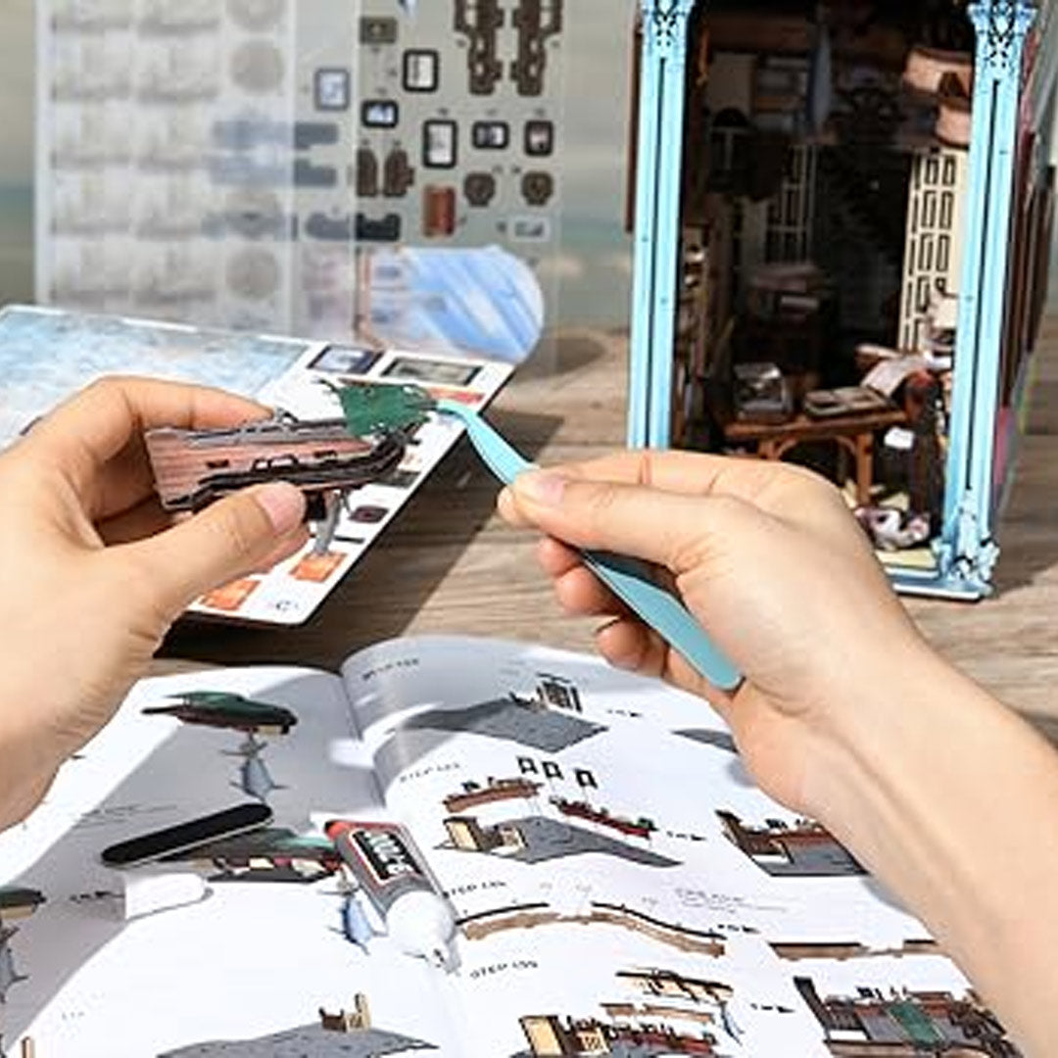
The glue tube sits 97.9 centimetres from the camera.
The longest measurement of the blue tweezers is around 10.1 centimetres.
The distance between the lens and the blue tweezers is 98.8 centimetres.
